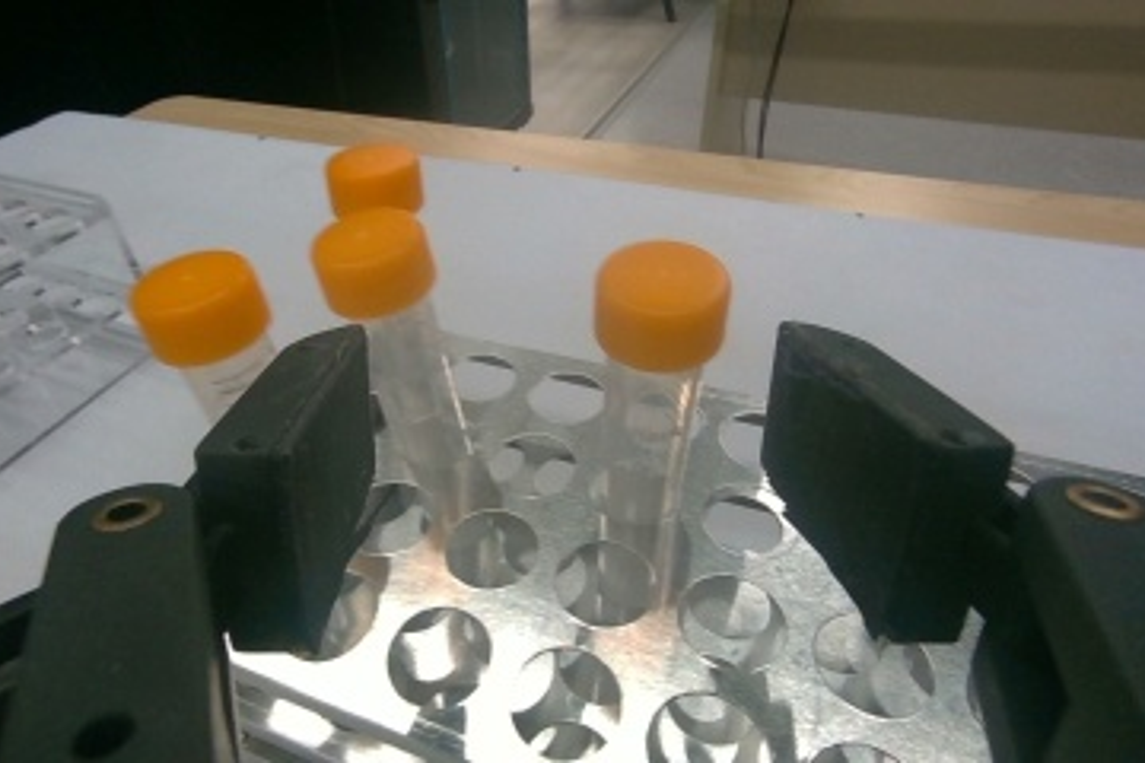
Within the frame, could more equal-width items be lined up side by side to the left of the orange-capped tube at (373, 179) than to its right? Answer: no
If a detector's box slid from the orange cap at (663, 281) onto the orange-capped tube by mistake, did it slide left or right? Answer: left
